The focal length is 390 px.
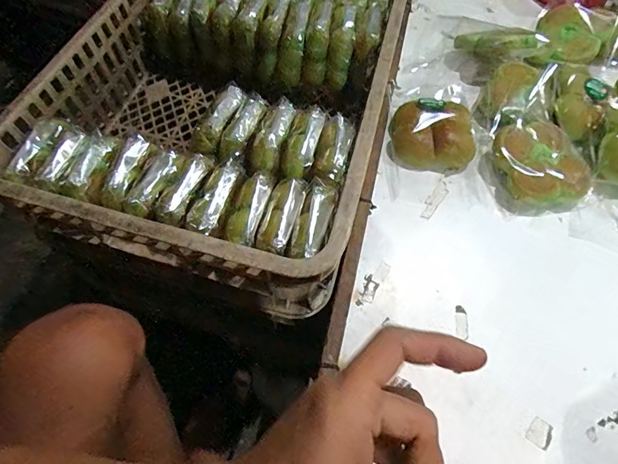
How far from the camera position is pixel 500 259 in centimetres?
49.8

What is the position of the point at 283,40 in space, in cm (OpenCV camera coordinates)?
(-4.0, -29.6, 57.8)

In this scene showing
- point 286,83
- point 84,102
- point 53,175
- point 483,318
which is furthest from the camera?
point 286,83

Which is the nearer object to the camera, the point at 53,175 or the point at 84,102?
the point at 53,175

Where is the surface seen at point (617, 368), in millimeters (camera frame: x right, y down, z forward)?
(318, 140, 446)

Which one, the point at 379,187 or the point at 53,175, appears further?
the point at 379,187

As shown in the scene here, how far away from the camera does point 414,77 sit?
64.8 cm

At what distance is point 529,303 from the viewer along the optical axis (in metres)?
0.475

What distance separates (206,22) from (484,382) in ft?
1.992

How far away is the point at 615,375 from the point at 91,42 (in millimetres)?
737

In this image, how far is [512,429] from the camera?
0.414m

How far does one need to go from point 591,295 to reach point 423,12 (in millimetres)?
567

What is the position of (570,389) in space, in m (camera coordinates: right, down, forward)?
(0.263, 0.158, 0.433)

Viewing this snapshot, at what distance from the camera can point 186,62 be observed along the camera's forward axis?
0.624 m

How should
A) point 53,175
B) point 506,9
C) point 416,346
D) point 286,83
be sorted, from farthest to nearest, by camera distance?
1. point 506,9
2. point 286,83
3. point 53,175
4. point 416,346

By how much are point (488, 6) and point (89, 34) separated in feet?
2.396

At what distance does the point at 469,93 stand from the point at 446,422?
1.555 ft

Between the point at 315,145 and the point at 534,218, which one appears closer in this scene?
the point at 315,145

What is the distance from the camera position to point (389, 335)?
19.1 cm

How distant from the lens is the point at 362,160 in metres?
0.408

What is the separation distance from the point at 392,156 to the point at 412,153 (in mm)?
31

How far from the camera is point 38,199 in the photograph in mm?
367

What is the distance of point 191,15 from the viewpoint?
573 mm
